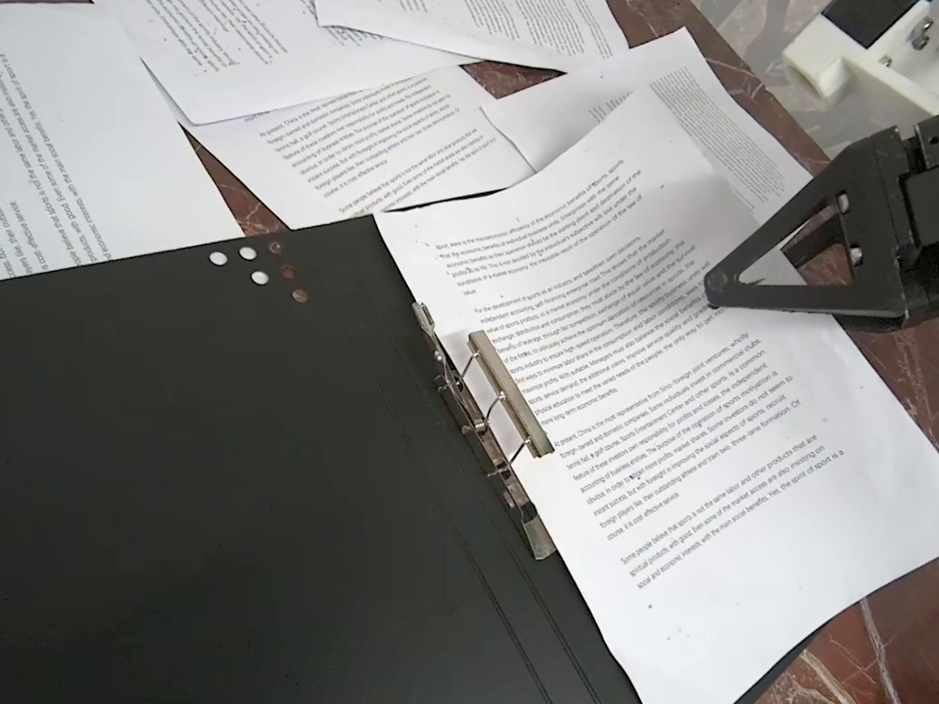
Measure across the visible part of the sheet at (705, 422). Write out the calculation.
Physical size ≈ 31.6 cm
Edge pixels: (555, 160), (820, 624)
Apparent size = sqrt((820 - 555)^2 + (624 - 160)^2) = 534 px
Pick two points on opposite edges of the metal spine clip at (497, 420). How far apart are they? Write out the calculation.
Physical size ≈ 3.4 cm
Edge pixels: (467, 438), (527, 403)
Apparent size = sqrt((527 - 467)^2 + (438 - 403)^2) = 69 px
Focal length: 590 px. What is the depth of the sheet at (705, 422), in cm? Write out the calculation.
Distance from the camera = focal length * physical size / apparent size = 590 * 31.6 / 534 = 34.9 cm
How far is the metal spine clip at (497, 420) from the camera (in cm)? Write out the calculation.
Distance from the camera = focal length * physical size / apparent size = 590 * 3.4 / 69 = 29.1 cm
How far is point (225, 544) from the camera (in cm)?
23.3
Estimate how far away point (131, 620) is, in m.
0.211
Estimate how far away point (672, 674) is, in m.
0.273
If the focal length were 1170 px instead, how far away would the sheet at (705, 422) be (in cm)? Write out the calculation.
Distance from the camera = focal length * physical size / apparent size = 1170 * 31.6 / 534 = 69.2 cm
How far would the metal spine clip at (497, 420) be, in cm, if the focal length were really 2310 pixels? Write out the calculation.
Distance from the camera = focal length * physical size / apparent size = 2310 * 3.4 / 69 = 113.8 cm
